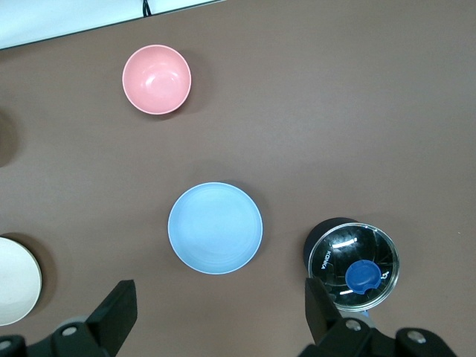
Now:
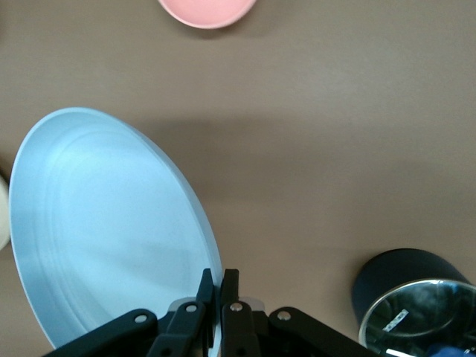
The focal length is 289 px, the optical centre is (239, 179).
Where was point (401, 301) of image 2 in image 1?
[326, 246]
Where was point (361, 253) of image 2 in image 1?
[300, 230]
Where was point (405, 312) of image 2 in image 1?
[329, 252]
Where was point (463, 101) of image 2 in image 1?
[323, 120]
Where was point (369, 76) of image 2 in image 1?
[266, 118]
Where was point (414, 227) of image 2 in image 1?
[326, 203]
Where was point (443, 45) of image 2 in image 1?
[300, 94]
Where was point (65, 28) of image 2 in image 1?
[68, 133]
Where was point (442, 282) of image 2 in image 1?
[342, 225]
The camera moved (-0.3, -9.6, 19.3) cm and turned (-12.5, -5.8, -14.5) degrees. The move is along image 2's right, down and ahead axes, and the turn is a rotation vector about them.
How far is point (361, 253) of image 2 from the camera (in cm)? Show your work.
Match in image 1: (300, 230)
Lens distortion: small
Corrected for the turn = (300, 230) rotated by (12.5, 5.8, 14.5) degrees = (323, 185)
Shift in y = 185 - 253 = -68 px
Pixels from centre = 185 - 179 = 6 px
Depth = (focal length × move down - pixels from centre × move ahead) / shift = (289 × (-9.6) - 6 × 19.3) / (-68) = (-2774.4 - 115.8) / (-68) = -2890.2 / (-68) = 42.5 cm
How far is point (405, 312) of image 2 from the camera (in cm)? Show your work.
Match in image 1: (329, 252)
Lens distortion: small
Corrected for the turn = (329, 252) rotated by (12.5, 5.8, 14.5) degrees = (344, 213)
Shift in y = 213 - 312 = -99 px
Pixels from centre = 213 - 179 = 34 px
Depth = (focal length × move down - pixels from centre × move ahead) / shift = (289 × (-9.6) - 34 × 19.3) / (-99) = (-2774.4 - 656.2) / (-99) = -3430.6 / (-99) = 34.7 cm
